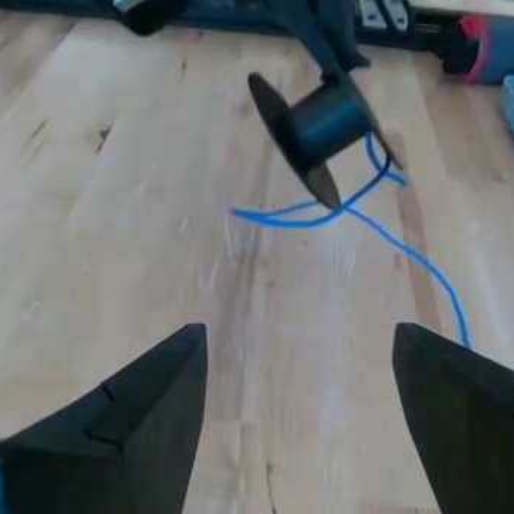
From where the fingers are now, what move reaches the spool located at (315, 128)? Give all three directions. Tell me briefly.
It needs 12 millimeters right, 41 millimeters up and 98 millimeters forward.
